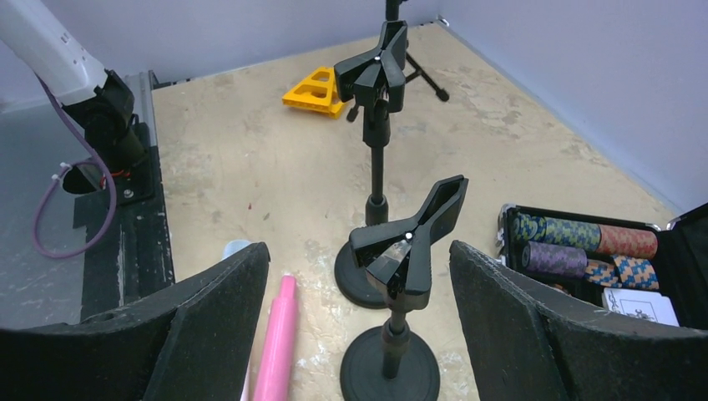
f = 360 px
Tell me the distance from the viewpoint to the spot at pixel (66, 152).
I'd say 25.1 inches.
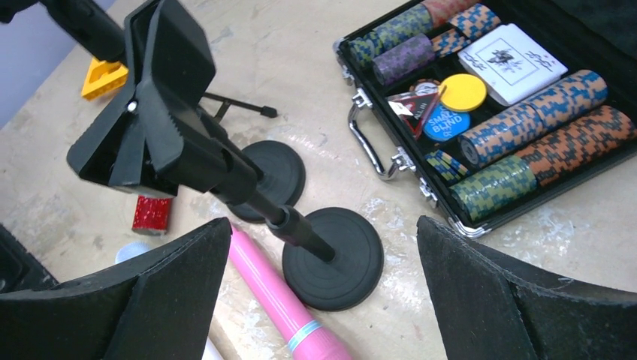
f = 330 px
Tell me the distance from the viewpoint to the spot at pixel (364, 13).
I'd say 19.2 inches.
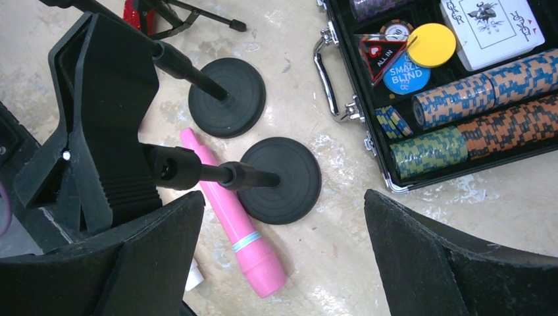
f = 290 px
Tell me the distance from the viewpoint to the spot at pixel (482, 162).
I'd say 11.3 inches.
